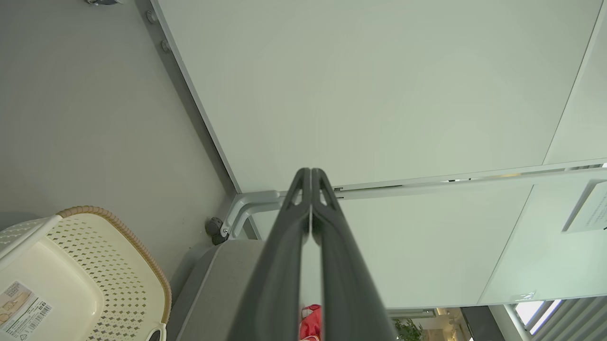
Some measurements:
Q1. camera to the surface at (235,92) longer than camera to the surface at (72,17)?
a) Yes
b) No
A1. a) Yes

Q2. Depth-wise, the surface at (65,26) or the surface at (560,199): which comes first?
a) the surface at (560,199)
b) the surface at (65,26)
A2. b) the surface at (65,26)

Q3. Is the surface at (126,103) farther from the camera than the surface at (165,85)?
a) Yes
b) No
A3. b) No

Q4. Distance, the surface at (560,199) to the surface at (165,85)?
a) 287.0cm
b) 143.6cm
A4. b) 143.6cm

Q5. Compute the depth of the surface at (511,150) in camera coordinates.
a) 46.8cm
b) 79.0cm
A5. b) 79.0cm

Q6. Based on this photo, what's the distance between the surface at (126,103) and the surface at (65,26)?
a) 9.2cm
b) 13.5cm
c) 19.6cm
A6. c) 19.6cm

Q7. What's the length of the vector from the surface at (72,17) to the surface at (235,92)?
a) 40.5cm
b) 19.7cm
A7. a) 40.5cm

